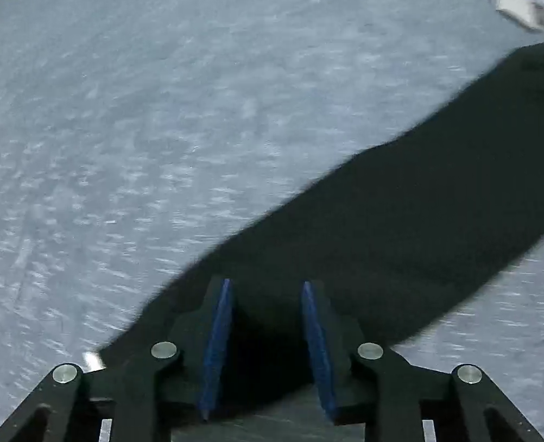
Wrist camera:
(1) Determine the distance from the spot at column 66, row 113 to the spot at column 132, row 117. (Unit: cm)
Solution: 7.4
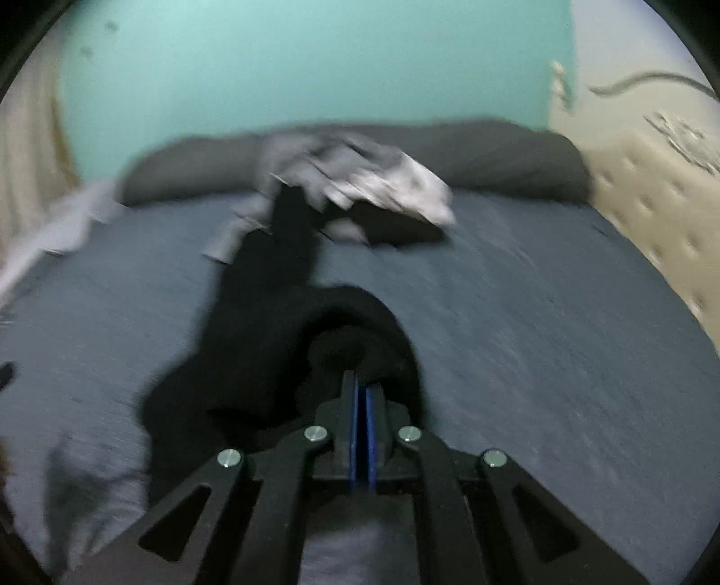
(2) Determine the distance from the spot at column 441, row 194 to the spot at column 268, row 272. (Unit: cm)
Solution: 41.8
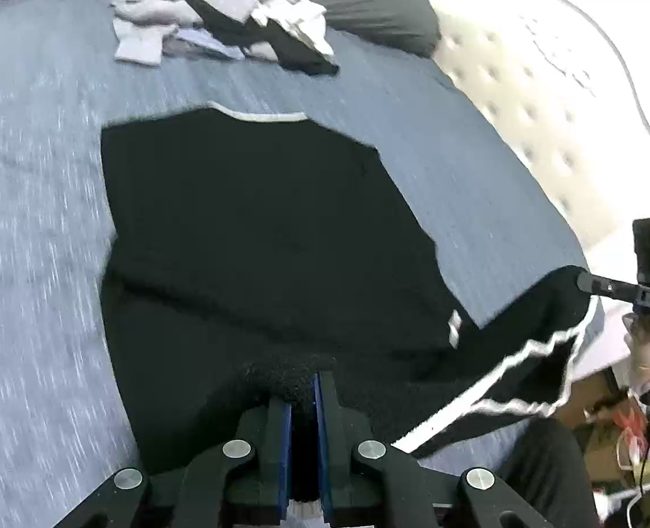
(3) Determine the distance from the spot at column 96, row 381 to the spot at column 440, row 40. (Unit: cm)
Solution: 140.1
